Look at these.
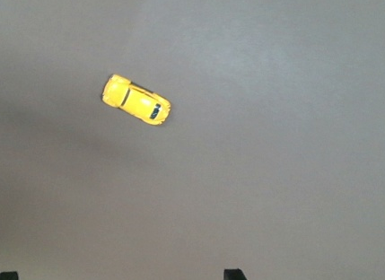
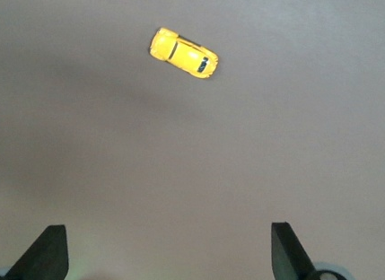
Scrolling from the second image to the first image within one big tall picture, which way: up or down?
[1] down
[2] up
[2] up
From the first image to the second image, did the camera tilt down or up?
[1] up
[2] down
[2] down
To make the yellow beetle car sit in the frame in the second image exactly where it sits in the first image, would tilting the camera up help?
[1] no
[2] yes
[2] yes
